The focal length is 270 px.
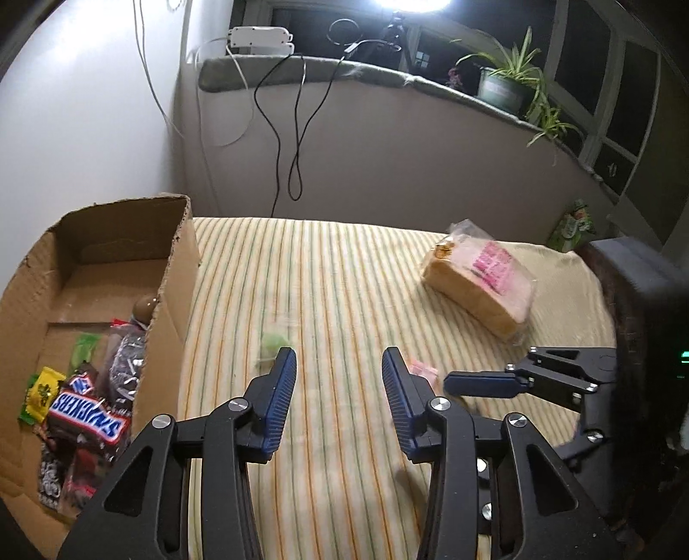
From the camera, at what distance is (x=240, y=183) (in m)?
0.538

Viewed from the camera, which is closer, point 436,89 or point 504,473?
point 504,473

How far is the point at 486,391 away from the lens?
0.473 ft

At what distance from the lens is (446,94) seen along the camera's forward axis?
0.425 meters

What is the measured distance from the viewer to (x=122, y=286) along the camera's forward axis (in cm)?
17.1

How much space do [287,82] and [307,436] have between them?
1.796ft

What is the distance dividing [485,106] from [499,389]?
619 mm

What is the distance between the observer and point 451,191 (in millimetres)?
600

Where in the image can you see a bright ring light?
(413, 4)

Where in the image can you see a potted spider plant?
[508, 84]

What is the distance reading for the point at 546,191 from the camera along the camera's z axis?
609mm

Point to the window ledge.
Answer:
(387, 79)

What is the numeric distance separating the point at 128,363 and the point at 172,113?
511 mm

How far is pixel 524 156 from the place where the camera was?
52.6 centimetres

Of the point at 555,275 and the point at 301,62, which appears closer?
the point at 555,275

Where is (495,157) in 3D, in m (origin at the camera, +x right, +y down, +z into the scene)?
(0.400, -0.329, 0.533)

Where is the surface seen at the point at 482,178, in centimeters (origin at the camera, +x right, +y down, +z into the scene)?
(37.0, -28.0, 57.5)

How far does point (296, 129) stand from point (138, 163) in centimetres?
31.3

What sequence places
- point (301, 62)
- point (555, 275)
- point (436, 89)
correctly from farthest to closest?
point (436, 89) > point (301, 62) > point (555, 275)

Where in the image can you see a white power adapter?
[260,38]

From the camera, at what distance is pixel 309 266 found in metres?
0.231
